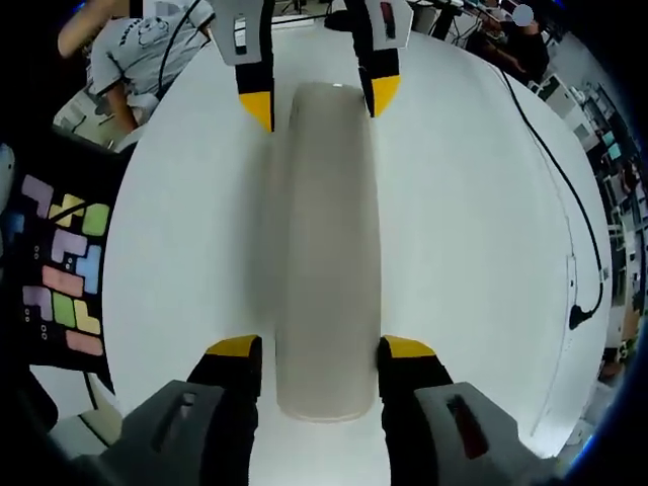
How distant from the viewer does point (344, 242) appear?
105 mm

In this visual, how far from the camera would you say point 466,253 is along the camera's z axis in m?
0.139

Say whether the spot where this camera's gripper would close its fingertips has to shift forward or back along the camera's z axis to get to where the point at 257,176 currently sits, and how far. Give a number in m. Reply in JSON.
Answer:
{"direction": "forward", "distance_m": 0.021}

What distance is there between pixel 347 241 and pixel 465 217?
114 mm

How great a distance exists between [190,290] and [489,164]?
0.959 feet

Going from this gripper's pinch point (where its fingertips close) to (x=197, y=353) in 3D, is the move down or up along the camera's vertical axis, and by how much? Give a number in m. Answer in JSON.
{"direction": "down", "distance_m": 0.026}

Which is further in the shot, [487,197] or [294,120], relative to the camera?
[487,197]

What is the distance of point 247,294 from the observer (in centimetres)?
13.1

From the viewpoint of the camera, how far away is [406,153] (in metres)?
0.156

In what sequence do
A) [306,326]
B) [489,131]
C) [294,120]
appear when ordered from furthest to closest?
[489,131] → [294,120] → [306,326]

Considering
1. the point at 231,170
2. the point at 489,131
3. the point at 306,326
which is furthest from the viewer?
the point at 489,131

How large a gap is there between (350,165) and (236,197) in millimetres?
85

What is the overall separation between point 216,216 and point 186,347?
102 millimetres

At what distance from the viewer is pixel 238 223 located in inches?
5.56

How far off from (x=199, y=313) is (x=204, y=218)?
0.229 feet

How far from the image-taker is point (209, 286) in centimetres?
13.2

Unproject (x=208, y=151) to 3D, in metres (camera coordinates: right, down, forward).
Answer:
(-0.099, -0.079, 0.154)

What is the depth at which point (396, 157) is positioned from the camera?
0.155 meters

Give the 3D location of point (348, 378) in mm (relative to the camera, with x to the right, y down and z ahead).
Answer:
(13, 66, 88)

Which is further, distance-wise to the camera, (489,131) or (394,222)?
(489,131)

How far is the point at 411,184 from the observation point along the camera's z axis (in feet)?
0.491

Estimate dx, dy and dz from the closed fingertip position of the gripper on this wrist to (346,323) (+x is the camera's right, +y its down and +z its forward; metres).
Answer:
(0.000, -0.017, -0.033)

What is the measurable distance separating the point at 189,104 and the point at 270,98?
0.477ft

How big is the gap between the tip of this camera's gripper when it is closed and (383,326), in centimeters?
2.9

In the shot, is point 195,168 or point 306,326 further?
point 195,168

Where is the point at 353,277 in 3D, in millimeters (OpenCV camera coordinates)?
(15, 17, 101)

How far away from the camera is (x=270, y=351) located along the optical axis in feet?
0.407
